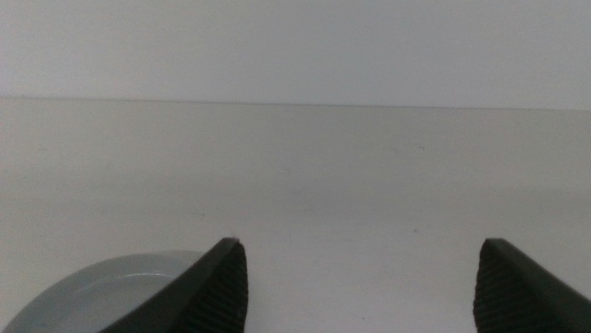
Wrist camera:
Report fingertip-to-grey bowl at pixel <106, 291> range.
Approximately 39.8 centimeters.
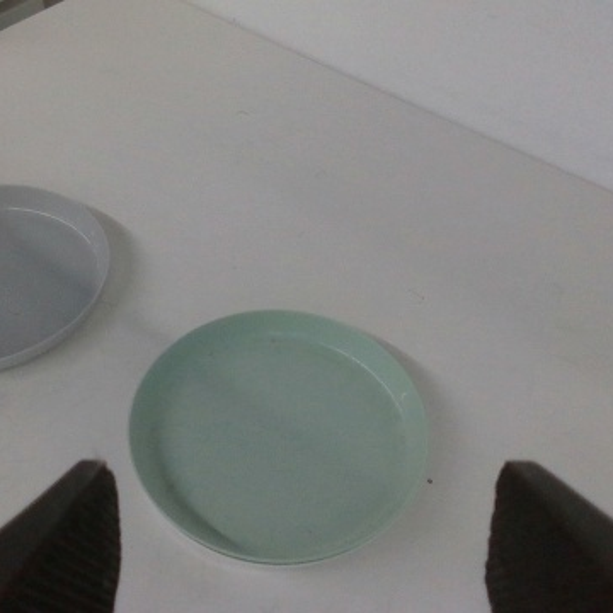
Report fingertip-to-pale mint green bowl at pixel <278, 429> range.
Approximately 37.4 centimeters.
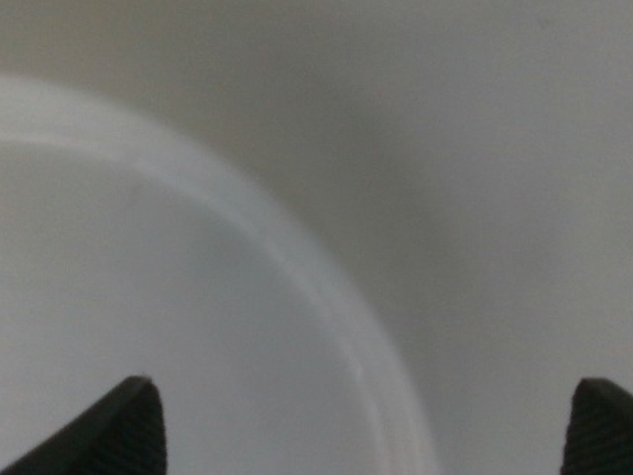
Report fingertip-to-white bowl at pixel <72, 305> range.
Approximately 7.4 centimeters.
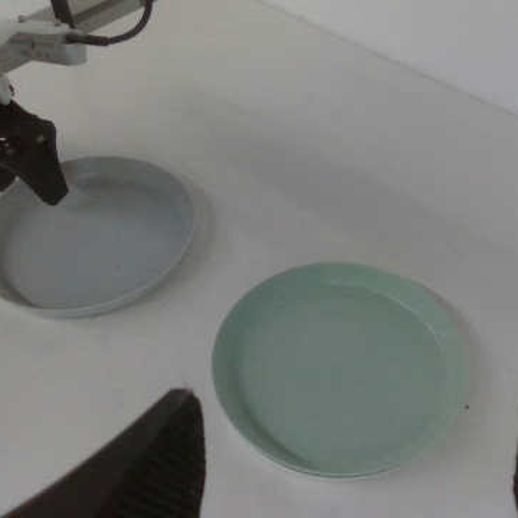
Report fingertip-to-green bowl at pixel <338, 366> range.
Approximately 37.2 centimeters.
